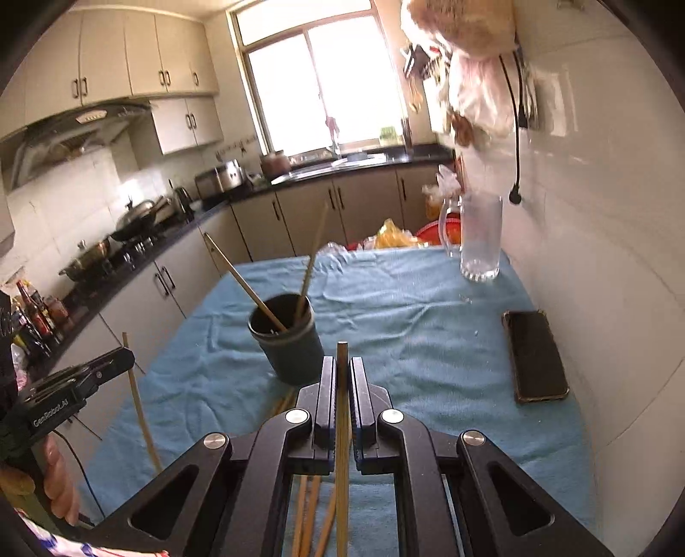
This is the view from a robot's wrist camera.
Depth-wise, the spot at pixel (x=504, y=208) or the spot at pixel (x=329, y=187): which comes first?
spot at pixel (x=504, y=208)
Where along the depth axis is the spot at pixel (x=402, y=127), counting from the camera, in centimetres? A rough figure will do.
155
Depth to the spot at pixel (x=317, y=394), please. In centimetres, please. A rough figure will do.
10
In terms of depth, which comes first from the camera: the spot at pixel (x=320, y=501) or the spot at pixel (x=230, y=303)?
spot at pixel (x=320, y=501)
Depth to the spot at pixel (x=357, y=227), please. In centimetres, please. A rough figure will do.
156
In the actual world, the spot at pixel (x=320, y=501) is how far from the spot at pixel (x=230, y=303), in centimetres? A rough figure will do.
46
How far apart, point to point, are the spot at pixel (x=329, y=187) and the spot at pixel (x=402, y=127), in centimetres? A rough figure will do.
76
